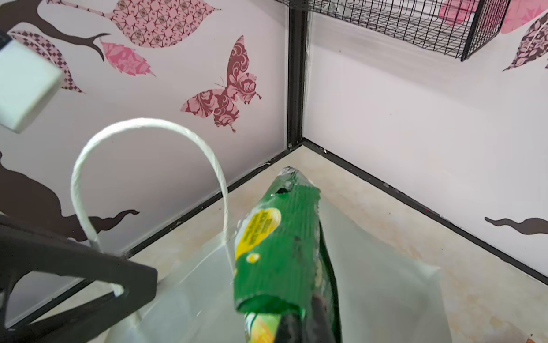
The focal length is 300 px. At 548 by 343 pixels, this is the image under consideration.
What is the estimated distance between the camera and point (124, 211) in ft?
1.85

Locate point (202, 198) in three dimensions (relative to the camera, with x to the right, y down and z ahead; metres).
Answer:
(-0.154, 0.051, 0.678)

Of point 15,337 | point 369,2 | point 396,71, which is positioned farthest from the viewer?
point 396,71

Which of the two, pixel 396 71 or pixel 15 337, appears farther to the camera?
pixel 396 71

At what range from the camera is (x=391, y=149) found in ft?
2.00

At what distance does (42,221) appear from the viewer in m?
0.48

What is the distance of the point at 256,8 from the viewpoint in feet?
1.80

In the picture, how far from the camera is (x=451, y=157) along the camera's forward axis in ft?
1.73

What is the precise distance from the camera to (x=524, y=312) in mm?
424

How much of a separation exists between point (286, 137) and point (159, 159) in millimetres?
339

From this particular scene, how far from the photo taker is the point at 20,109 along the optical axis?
0.13 metres

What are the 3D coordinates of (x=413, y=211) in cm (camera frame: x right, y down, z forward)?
(27.8, 7.3, 57.2)

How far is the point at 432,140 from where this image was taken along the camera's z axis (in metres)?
0.54

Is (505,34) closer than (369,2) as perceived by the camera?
Yes

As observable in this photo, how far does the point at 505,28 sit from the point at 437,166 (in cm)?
24.9

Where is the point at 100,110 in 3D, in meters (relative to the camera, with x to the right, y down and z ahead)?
(-0.252, -0.087, 0.456)

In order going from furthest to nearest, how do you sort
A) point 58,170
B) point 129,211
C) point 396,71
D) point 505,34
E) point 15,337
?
point 129,211 → point 396,71 → point 58,170 → point 505,34 → point 15,337

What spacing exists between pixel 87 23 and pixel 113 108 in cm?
11.6

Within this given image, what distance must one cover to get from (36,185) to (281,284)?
49.0cm

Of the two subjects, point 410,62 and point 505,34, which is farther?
point 410,62

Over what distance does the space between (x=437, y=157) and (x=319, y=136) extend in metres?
0.29

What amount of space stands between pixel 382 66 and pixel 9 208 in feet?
2.04

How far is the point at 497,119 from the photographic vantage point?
1.465 feet
